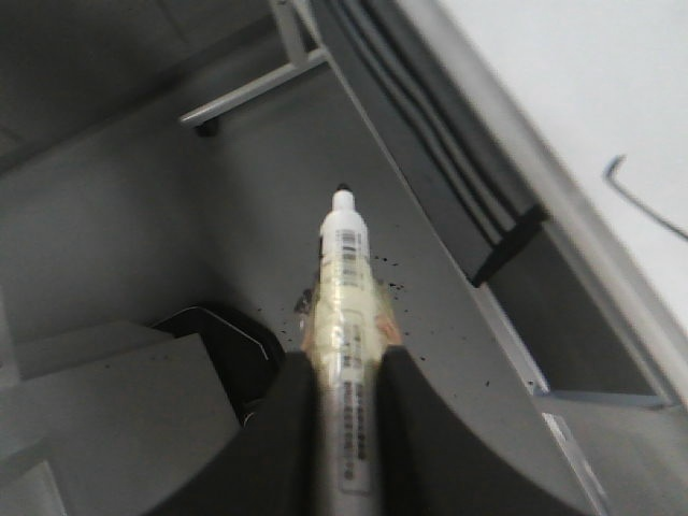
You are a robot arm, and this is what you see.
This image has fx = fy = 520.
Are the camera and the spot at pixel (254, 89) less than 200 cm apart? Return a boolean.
True
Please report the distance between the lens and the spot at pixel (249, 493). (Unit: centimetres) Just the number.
6.5
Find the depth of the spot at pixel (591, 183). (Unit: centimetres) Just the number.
23.8
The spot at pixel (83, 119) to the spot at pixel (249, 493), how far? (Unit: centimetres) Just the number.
126.8
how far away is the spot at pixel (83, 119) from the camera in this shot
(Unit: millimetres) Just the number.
1158
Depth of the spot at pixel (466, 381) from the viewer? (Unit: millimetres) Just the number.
1036
